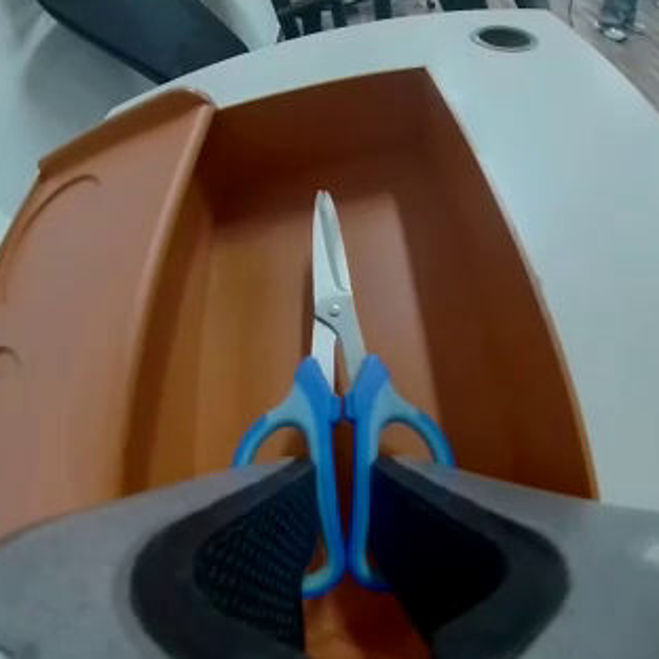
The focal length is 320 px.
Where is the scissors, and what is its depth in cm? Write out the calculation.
Pixel: (374, 404)
Edge pixels: (240, 443), (387, 373)
Size in pixels = sqrt((387 - 240)^2 + (443 - 373)^2) = 163 px
True size ≈ 5.9 cm
Depth = focal length * true size / size in pixels = 320 * 5.9 / 163 = 11.6 cm
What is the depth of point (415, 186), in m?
0.167
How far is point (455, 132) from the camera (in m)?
0.123
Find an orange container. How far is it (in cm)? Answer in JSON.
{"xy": [140, 322], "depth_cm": 9.4}
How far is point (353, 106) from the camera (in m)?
0.153
